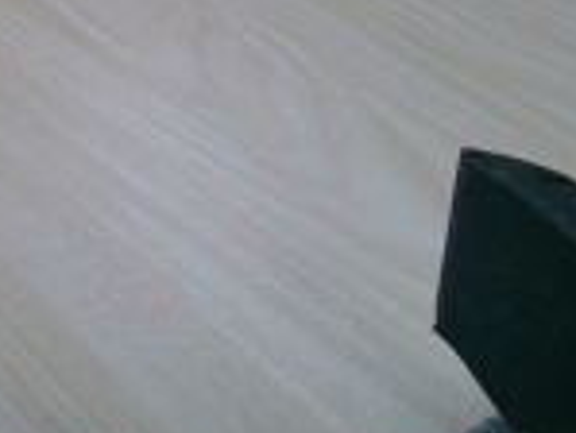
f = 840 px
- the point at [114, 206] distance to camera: 188 mm
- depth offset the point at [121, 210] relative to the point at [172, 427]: 28 mm
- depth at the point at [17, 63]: 212 mm
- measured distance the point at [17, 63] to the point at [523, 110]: 128 mm
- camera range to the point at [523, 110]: 222 mm
